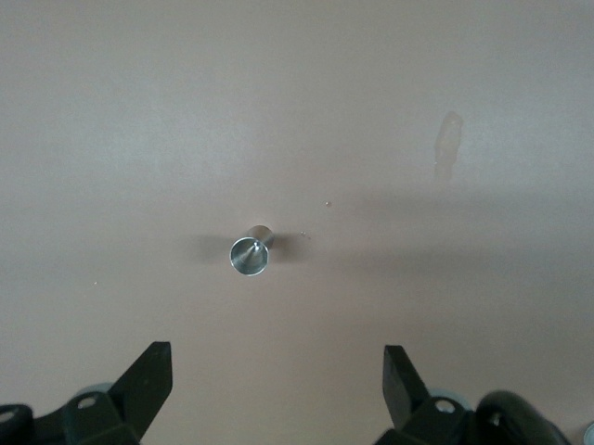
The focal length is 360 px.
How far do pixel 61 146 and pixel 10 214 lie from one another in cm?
13.8

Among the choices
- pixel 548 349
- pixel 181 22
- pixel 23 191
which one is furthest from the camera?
pixel 548 349

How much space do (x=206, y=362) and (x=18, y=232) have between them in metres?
0.360

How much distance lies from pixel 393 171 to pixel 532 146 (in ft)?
0.703

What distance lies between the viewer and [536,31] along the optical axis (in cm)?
51.4

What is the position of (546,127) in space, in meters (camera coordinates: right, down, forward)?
(0.370, -0.149, 0.536)

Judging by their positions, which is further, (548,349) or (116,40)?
(548,349)

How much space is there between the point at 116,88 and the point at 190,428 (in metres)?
0.565

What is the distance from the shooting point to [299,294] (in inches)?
22.65

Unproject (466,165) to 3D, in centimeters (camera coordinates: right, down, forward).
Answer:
(25.3, -9.3, 54.4)

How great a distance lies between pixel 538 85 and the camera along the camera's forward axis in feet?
1.726

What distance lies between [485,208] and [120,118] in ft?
1.874

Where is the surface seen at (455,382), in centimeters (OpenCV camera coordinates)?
(26.2, 26.3, 60.1)

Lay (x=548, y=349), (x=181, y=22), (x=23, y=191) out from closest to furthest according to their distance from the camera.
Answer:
(x=181, y=22), (x=23, y=191), (x=548, y=349)

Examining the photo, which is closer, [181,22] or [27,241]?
[181,22]

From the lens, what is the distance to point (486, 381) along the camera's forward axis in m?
0.601

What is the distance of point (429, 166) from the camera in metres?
0.544

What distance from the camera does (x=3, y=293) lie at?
1.885 feet

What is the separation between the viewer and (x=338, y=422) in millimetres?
611

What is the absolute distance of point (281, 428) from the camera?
0.614 metres

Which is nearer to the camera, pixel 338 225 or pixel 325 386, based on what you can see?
pixel 338 225

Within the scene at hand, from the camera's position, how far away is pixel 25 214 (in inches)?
21.78

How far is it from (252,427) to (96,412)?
518 mm
